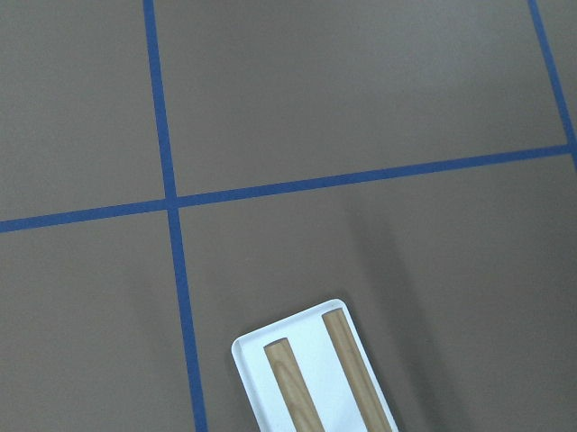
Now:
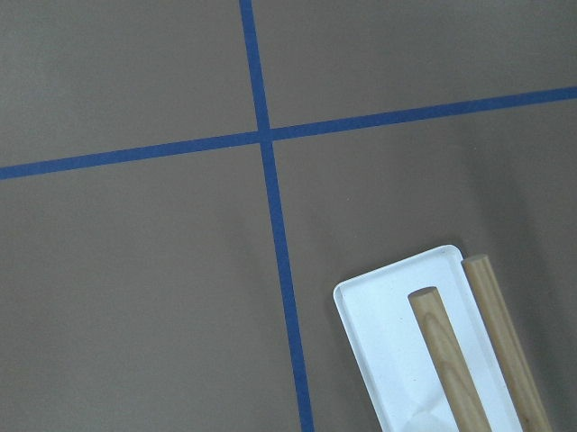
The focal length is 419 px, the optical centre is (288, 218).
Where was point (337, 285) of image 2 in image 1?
[236, 339]
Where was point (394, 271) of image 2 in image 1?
[288, 324]
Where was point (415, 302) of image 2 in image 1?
[268, 352]
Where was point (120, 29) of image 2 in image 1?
[41, 108]
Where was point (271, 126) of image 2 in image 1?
[178, 194]
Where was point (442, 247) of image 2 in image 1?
[330, 302]
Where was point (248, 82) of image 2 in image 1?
[157, 156]
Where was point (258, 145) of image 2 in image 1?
[165, 211]
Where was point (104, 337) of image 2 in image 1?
[8, 397]
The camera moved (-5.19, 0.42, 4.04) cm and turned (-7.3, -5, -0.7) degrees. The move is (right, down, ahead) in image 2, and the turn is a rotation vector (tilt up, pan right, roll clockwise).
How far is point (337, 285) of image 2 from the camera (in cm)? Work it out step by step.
Same point in image 1: (236, 339)
Lens distortion: small
Without the rotation = (236, 339) rotated by (7.3, 5, 0.7) degrees = (273, 282)
Disparity in x = 273 - 337 = -64 px
Pixels from centre = 273 - 288 = -15 px
Depth = (focal length * move right - pixels from centre * move ahead) / disparity = (419 * (-5.19) - (-15) * 4.04) / (-64) = (-2174.61 - (-60.6)) / (-64) = -2114.01 / (-64) = 33.0 cm
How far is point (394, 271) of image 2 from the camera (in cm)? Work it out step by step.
Same point in image 1: (288, 324)
Lens distortion: small
Without the rotation = (288, 324) rotated by (7.3, 5, 0.7) degrees = (323, 269)
Disparity in x = 323 - 394 = -71 px
Pixels from centre = 323 - 288 = 35 px
Depth = (focal length * move right - pixels from centre * move ahead) / disparity = (419 * (-5.19) - 35 * 4.04) / (-71) = (-2174.61 - 141.4) / (-71) = -2316.01 / (-71) = 32.6 cm
